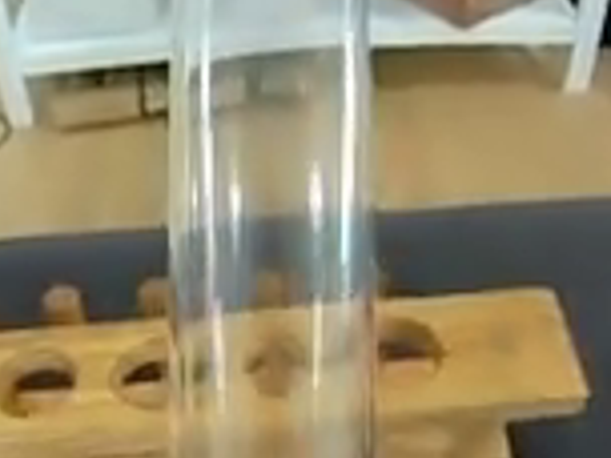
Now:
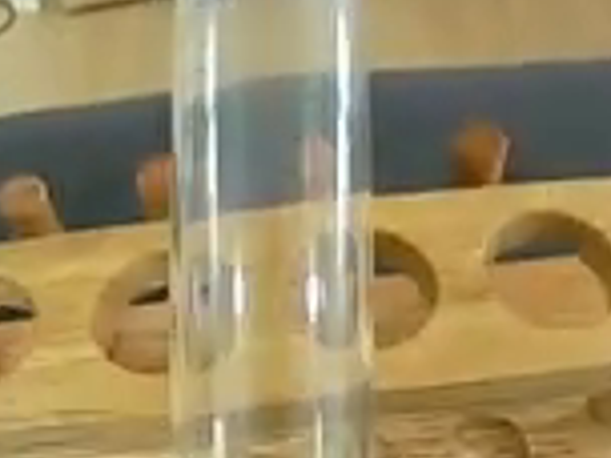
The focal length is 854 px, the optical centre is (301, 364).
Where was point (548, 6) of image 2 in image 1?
[513, 136]
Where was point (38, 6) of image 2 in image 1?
[33, 122]
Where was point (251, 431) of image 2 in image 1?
moved
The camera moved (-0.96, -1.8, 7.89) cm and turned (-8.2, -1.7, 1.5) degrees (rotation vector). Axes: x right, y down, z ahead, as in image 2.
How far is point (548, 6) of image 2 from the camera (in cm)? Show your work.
Same point in image 1: (513, 136)
Lens distortion: too large to triangulate
Estimated depth: about 139.1 cm
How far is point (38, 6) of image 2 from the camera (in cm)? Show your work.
Same point in image 1: (33, 122)
Lens distortion: too large to triangulate
Estimated depth: about 145.1 cm
